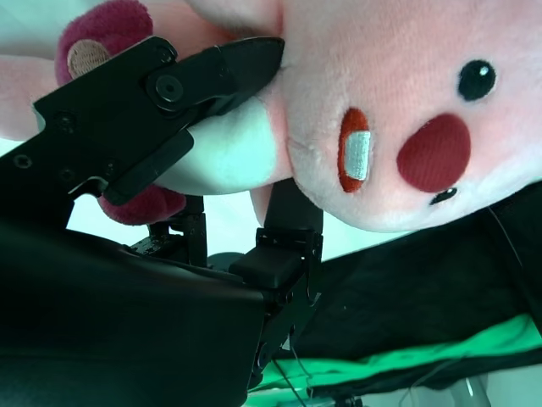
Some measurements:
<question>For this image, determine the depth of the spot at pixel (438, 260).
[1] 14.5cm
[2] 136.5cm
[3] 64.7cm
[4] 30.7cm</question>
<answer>3</answer>
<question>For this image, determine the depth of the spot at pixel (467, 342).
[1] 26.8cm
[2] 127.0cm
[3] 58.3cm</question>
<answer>3</answer>
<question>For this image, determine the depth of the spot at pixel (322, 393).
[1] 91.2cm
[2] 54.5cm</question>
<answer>1</answer>
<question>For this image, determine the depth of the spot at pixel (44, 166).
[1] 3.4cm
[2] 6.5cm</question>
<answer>2</answer>
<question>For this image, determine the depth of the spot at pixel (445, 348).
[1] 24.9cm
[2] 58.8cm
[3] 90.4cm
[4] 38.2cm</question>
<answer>2</answer>
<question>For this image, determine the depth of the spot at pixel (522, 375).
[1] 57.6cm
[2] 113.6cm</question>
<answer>2</answer>
